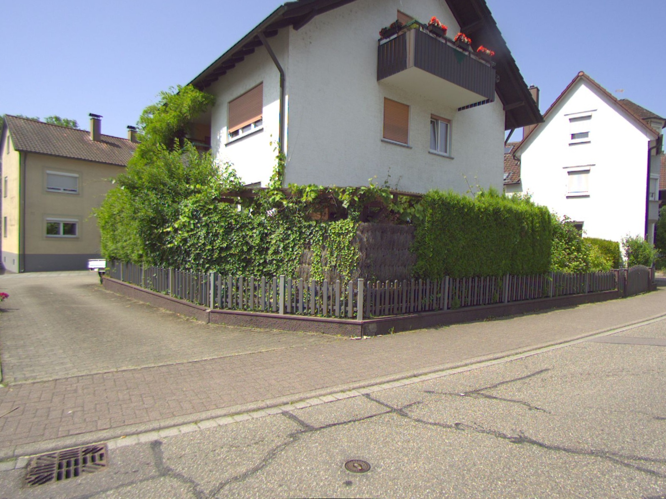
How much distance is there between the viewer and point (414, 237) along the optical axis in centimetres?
794

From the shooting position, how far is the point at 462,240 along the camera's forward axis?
8514 mm

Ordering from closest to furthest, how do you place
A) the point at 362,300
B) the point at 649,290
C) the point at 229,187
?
the point at 362,300 → the point at 229,187 → the point at 649,290

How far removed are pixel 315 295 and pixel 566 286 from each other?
27.2 feet

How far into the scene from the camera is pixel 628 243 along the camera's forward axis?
58.4 ft

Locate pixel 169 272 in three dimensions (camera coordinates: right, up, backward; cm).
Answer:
(-372, -50, -936)

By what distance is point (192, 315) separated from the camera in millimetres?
8106

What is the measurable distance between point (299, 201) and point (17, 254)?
81.8 ft

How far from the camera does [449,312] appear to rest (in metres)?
8.23

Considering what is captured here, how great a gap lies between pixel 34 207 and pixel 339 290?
25.7 m

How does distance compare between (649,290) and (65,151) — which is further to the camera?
(65,151)

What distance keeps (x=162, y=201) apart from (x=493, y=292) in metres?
7.51

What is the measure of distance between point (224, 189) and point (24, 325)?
4319mm

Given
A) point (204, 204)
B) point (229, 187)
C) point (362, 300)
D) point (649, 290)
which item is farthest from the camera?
point (649, 290)

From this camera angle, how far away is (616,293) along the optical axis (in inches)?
559

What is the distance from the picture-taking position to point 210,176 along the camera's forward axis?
8.67 meters

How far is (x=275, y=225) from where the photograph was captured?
8200 mm

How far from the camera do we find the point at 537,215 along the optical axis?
33.8 feet

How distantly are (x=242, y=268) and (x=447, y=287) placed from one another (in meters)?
4.15

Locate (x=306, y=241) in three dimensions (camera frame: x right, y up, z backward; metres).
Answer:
(-0.50, 0.14, -7.67)

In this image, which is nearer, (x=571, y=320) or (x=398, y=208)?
(x=398, y=208)

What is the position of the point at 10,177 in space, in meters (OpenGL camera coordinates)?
(-20.16, 4.31, -25.79)
